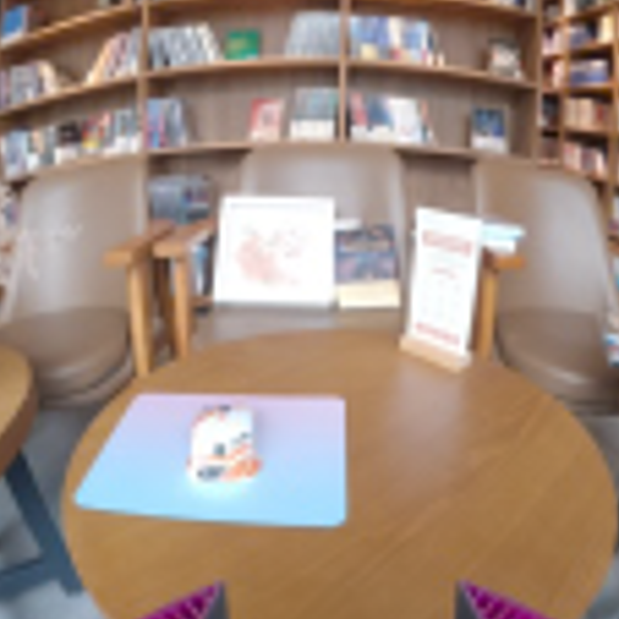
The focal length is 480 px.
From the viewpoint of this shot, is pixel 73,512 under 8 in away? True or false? False.
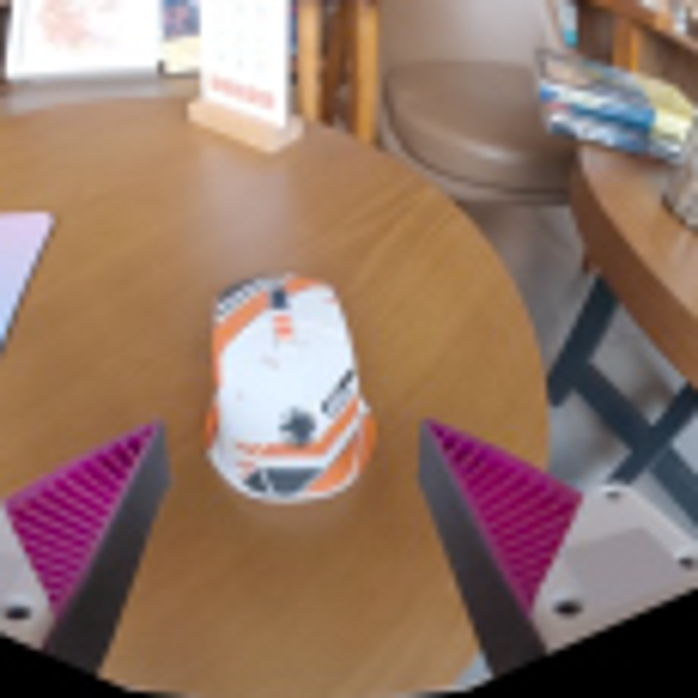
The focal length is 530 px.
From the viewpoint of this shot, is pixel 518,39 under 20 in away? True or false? False.
